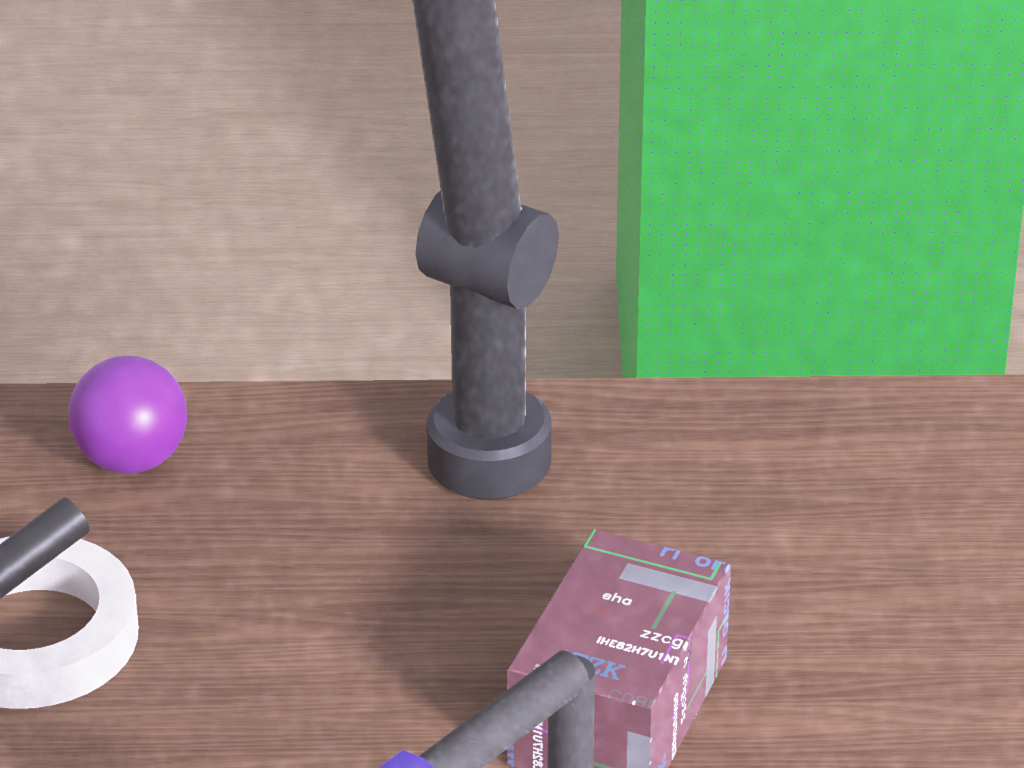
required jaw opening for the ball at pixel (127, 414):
0.07 meters
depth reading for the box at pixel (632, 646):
1.65 meters
